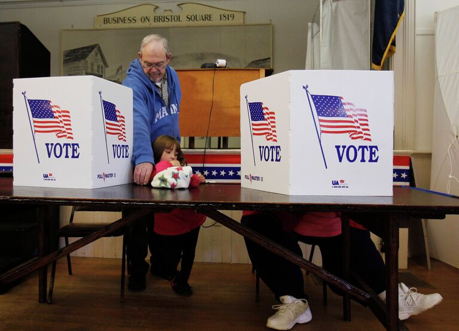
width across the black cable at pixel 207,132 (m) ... 0.01
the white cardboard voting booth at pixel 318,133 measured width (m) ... 0.51
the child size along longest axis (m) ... 0.92
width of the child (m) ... 0.29
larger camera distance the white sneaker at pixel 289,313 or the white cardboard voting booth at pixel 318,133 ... white sneaker
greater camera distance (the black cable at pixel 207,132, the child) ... black cable
